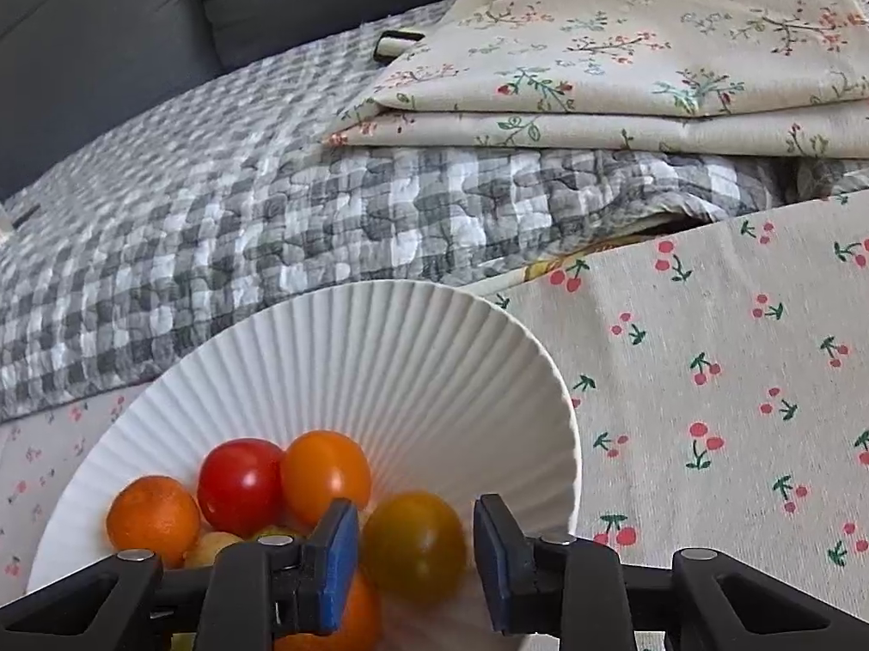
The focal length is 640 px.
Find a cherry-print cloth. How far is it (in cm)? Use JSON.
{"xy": [845, 418], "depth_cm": 16.9}
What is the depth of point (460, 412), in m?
0.210
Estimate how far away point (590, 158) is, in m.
0.279
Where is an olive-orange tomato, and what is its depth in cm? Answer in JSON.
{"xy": [415, 544], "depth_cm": 16.6}
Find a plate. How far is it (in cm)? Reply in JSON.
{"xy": [364, 358], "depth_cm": 24.8}
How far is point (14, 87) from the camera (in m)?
0.817
